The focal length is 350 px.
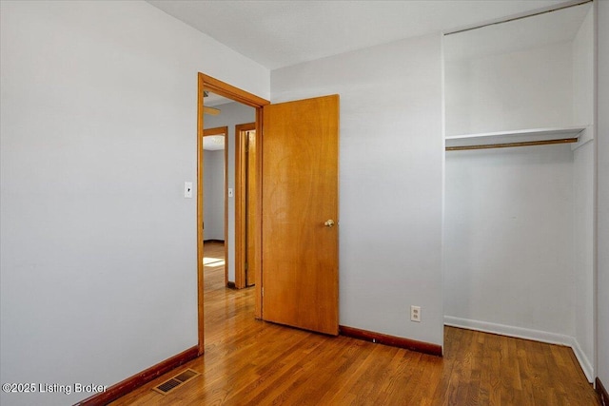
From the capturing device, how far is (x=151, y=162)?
224cm

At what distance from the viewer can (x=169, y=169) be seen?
2355 millimetres

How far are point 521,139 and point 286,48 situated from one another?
2.01 meters

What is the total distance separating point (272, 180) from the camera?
325 cm

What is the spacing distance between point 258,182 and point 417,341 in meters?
1.96

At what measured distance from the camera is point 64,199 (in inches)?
70.6

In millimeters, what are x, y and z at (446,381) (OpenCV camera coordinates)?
(900, 1131, 2199)

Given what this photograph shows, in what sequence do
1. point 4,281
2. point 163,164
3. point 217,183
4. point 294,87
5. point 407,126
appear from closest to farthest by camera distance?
point 4,281, point 163,164, point 407,126, point 294,87, point 217,183

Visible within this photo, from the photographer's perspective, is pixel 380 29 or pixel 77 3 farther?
pixel 380 29

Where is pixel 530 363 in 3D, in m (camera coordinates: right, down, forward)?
(1.58, 1.12, 2.43)

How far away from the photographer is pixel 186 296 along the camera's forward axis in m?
2.50

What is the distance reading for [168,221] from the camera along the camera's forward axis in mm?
2348

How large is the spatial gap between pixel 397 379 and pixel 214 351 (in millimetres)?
1345

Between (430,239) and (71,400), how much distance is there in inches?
96.1

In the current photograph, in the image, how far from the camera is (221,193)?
9438 mm

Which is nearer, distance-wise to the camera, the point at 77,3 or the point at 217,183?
the point at 77,3

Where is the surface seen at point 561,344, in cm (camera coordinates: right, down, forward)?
(201, 111, 271)

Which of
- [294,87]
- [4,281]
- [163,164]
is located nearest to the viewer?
[4,281]

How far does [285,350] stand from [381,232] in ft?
3.90

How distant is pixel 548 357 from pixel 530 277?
0.62 metres

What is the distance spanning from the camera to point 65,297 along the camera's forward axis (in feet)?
5.91

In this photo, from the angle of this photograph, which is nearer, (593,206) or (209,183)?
(593,206)

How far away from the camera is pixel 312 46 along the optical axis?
2.86 m
